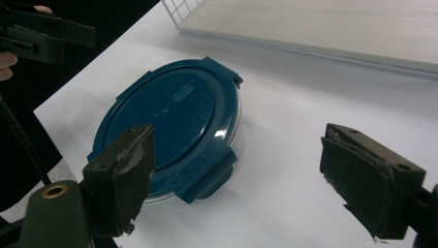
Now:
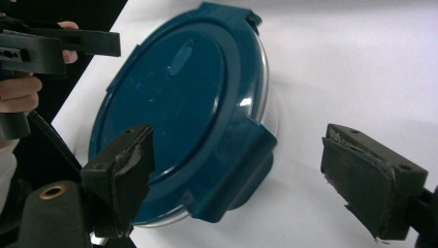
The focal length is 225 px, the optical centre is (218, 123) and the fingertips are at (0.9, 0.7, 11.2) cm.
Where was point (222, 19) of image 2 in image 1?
[217, 73]
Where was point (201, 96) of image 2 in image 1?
[194, 121]
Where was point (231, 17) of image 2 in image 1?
[224, 73]
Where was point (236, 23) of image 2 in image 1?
[226, 78]
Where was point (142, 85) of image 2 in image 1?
[149, 102]
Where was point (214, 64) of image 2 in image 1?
[205, 102]
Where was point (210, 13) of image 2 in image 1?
[210, 66]
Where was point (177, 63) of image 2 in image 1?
[181, 94]
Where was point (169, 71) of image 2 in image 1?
[174, 98]
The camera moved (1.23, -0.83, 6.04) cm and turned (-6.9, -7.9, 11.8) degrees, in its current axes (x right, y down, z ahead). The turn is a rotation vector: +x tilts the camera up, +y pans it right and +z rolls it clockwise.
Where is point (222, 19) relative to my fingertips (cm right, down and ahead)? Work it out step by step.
Match in image 1: (217, 73)
Lens distortion: small
With the camera's turn undone = (217, 73) rotated by (6.9, 7.9, -11.8) degrees = (235, 41)
Shift in y = 41 − 19 = 22 px
Pixels from centre = 41 − 123 = -82 px
Depth = (focal length × move down − pixels from centre × move ahead) / shift = (225 × (-0.83) − (-82) × 6.04) / 22 = (-186.75 − (-495.28)) / 22 = 308.53 / 22 = 14.0 cm
Right of the camera = (x − centre x) × depth / focal length = (222 − 218) × 14.0 / 225 = 0.2 cm
Down from the camera = (y − centre y) × depth / focal length = (19 − 123) × 14.0 / 225 = -6.5 cm
From the fingertips = (right, down, depth) − fingertips = (0.2, -6.5, 14.0) − (0.9, 0.7, 11.2) = (-0.7, -7.2, 2.8) cm
Between the fingers? no
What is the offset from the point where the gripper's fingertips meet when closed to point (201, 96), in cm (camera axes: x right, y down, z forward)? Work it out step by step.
Match in image 1: (194, 121)
Lens distortion: small
With the camera's turn undone = (194, 121) rotated by (6.9, 7.9, -11.8) degrees = (222, 96)
Shift in x = 222 − 201 = 21 px
Pixels from centre = 222 − 218 = 4 px
Depth = (focal length × move right − pixels from centre × move ahead) / shift = (225 × 1.23 − 4 × 6.04) / 21 = (276.75 − 24.16) / 21 = 252.59 / 21 = 12.0 cm
Right of the camera = (x − centre x) × depth / focal length = (201 − 218) × 12.0 / 225 = -0.9 cm
Down from the camera = (y − centre y) × depth / focal length = (96 − 123) × 12.0 / 225 = -1.4 cm
From the fingertips = (right, down, depth) − fingertips = (-0.9, -1.4, 12.0) − (0.9, 0.7, 11.2) = (-1.8, -2.1, 0.8) cm
Between the fingers? maybe
